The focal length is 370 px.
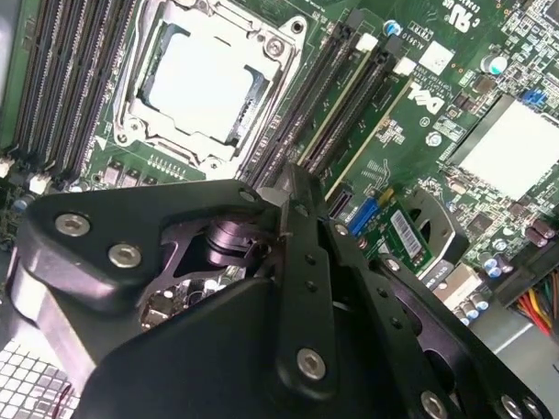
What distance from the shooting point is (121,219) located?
81mm

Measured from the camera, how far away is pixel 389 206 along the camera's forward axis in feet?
0.644

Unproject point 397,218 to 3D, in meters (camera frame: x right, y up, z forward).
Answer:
(0.060, -0.005, 0.184)

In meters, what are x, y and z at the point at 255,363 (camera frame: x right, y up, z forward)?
(-0.004, -0.028, 0.067)

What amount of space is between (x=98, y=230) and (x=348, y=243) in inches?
3.17

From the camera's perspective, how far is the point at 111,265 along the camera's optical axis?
6.9cm

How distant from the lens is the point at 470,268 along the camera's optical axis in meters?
0.235

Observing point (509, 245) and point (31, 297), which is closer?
point (31, 297)

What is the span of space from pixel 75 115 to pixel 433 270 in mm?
194

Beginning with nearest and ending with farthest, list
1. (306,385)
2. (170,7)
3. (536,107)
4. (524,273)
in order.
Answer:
(306,385) → (170,7) → (536,107) → (524,273)

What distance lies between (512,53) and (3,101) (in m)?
0.261

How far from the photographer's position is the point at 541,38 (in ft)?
0.565

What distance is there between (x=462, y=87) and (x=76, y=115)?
0.663ft

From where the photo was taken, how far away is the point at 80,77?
178 millimetres

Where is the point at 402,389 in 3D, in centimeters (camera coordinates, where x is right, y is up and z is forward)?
(2.3, -3.4, 6.8)

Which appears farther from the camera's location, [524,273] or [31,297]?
[524,273]

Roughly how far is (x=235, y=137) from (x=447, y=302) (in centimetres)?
17.1

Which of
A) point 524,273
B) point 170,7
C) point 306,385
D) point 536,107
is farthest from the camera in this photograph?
point 524,273

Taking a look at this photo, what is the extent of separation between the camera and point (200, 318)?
0.235 feet

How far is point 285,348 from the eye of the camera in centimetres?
6.6

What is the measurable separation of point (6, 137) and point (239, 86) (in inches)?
5.25

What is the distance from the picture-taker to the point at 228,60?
172 millimetres

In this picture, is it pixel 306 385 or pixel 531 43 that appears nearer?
pixel 306 385
